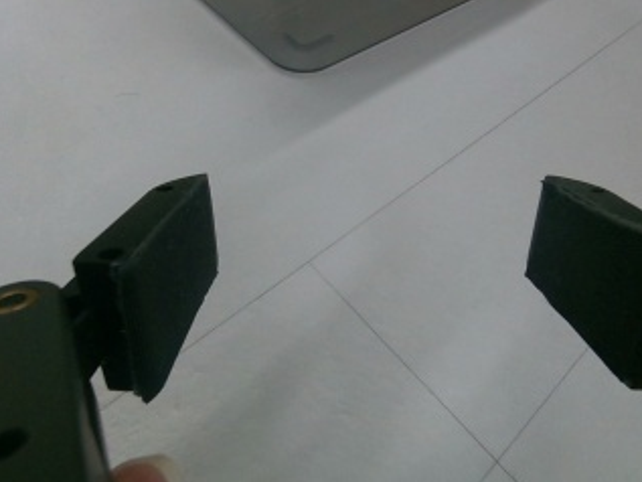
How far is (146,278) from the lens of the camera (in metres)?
0.076

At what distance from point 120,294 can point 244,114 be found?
6.04 inches

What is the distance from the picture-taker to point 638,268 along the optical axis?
0.073 meters

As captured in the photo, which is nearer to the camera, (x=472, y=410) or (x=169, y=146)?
(x=472, y=410)

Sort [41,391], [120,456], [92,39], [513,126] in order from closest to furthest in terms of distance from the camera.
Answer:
[41,391] < [120,456] < [513,126] < [92,39]

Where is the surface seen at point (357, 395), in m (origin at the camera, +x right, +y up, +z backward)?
(0.012, -0.051, -0.144)

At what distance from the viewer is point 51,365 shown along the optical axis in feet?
0.191

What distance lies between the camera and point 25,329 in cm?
6.5

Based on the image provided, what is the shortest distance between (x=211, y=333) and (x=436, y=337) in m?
0.079

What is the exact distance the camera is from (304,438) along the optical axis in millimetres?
137

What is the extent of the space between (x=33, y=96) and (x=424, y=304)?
0.201 metres

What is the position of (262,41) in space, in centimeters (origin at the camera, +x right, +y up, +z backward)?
(-3.1, 10.7, -23.6)

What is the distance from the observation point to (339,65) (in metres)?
0.232

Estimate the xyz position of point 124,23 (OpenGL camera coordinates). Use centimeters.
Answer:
(-10.6, 11.8, -24.2)

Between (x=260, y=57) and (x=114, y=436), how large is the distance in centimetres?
18.6

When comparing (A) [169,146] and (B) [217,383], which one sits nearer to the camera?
(B) [217,383]

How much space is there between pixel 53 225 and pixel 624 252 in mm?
186

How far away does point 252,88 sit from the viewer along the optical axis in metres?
0.220

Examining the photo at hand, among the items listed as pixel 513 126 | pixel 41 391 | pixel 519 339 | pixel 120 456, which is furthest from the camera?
pixel 513 126

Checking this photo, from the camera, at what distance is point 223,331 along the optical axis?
0.506 feet

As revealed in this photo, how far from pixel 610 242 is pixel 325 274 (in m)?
0.103

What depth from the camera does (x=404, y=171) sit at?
19.6 centimetres
